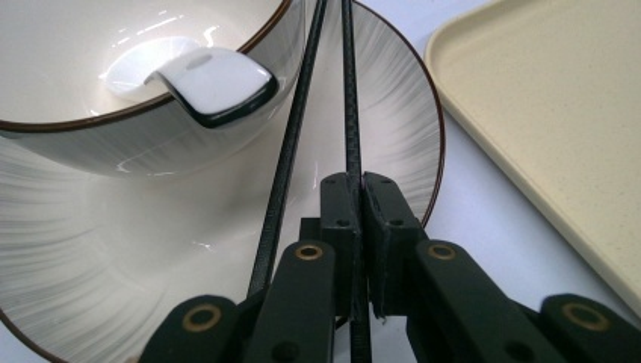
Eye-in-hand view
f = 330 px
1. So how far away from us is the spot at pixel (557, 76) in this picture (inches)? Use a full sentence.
The estimated depth of the spot at pixel (557, 76) from the camera is 6.4 inches.
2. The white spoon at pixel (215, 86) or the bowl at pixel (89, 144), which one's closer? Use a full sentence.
Weighing the bowl at pixel (89, 144) against the white spoon at pixel (215, 86) for camera distance, the nearer is the white spoon.
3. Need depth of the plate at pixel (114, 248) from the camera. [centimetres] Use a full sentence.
Measured from the camera, the plate at pixel (114, 248) is 13.3 centimetres away.
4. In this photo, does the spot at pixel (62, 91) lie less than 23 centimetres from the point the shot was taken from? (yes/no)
Yes.
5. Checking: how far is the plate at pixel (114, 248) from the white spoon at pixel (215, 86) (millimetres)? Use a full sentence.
Going straight from the plate at pixel (114, 248) to the white spoon at pixel (215, 86) covers 105 millimetres.
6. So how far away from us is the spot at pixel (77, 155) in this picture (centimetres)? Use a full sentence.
Relative to the camera, the spot at pixel (77, 155) sits at a depth of 8.9 centimetres.
